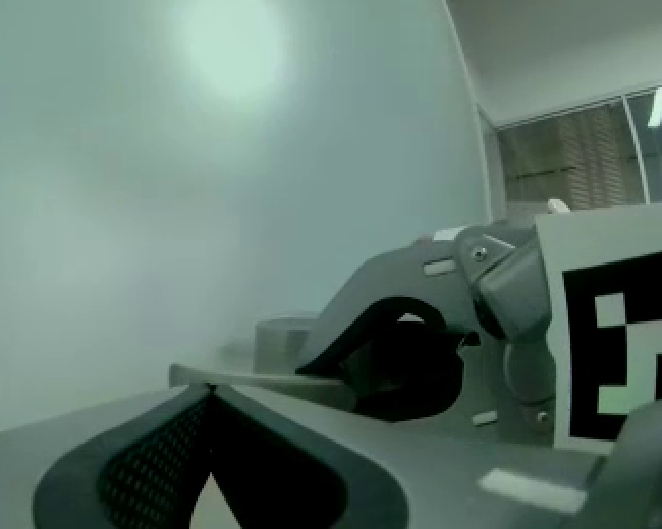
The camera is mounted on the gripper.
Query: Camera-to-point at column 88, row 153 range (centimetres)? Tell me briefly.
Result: Around 34.3 cm.
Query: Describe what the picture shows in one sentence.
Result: A close-up from a gripper camera shows dark gripper fingers in front of a grey device with a dark opening, with a black-and-white square marker on the right and a plain pale wall behind.
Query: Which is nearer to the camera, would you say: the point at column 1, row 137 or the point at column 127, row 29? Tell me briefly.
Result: Pretty sure it's the point at column 1, row 137.
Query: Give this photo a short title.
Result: Gripper's view beside a pale wall
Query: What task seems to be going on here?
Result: Unclear; perhaps reaching toward a grey device
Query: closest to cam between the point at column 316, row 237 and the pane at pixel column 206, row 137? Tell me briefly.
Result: The pane at pixel column 206, row 137, it seems.
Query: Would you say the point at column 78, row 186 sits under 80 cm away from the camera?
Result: Yes.
